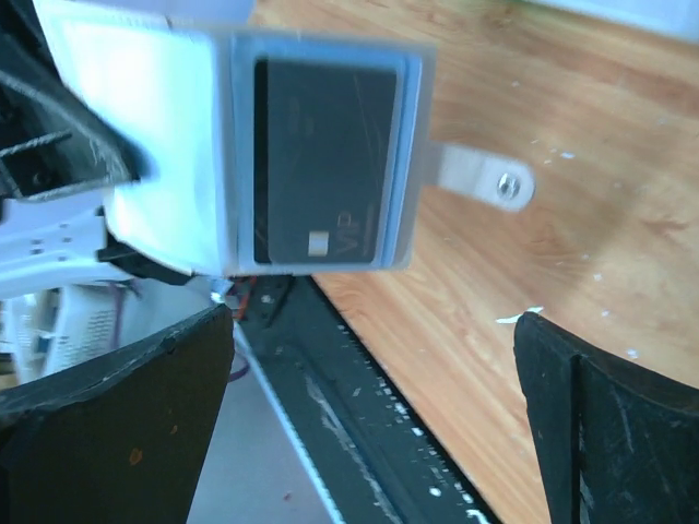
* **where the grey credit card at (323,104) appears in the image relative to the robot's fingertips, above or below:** Above.
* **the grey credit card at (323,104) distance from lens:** 17.2 centimetres.
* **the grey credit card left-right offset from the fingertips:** Left 1.9 centimetres.
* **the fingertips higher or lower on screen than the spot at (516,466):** Higher.
